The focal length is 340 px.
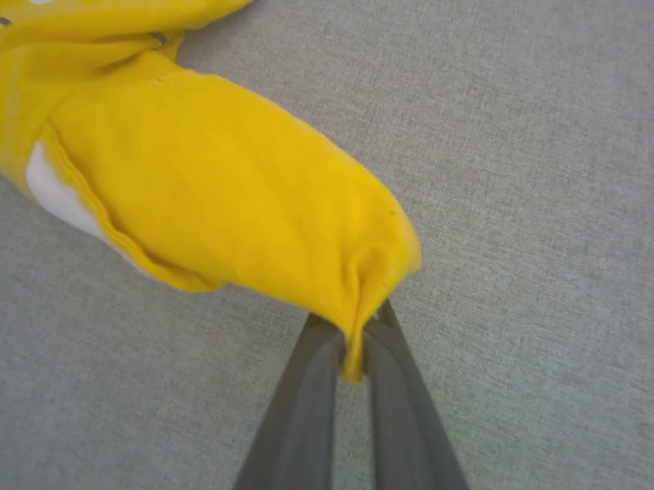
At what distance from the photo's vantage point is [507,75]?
0.16m

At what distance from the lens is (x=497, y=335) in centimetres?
12.6

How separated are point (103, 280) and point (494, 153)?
0.17m

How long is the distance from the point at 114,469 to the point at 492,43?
0.807 ft

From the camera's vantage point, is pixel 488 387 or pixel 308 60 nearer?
pixel 488 387

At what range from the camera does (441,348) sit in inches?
4.95

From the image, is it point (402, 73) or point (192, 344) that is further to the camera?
point (402, 73)

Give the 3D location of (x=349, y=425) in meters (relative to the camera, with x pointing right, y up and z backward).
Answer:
(0.008, -0.065, -0.120)

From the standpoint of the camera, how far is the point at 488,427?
11.9 centimetres

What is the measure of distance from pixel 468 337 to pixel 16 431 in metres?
0.18

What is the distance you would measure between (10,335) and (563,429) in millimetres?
217

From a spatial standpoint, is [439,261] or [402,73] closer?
[439,261]

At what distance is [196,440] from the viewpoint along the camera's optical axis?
0.12 metres

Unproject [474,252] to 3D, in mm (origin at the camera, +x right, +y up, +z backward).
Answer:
(59, -3, -134)

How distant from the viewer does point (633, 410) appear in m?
0.12

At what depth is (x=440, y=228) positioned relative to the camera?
0.448 ft

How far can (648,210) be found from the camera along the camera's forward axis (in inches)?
5.34

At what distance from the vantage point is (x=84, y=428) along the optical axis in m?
0.13

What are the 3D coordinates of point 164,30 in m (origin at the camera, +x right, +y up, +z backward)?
(-0.074, 0.097, -0.152)

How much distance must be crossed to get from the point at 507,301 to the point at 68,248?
18.0 centimetres

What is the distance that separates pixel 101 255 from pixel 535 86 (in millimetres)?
208
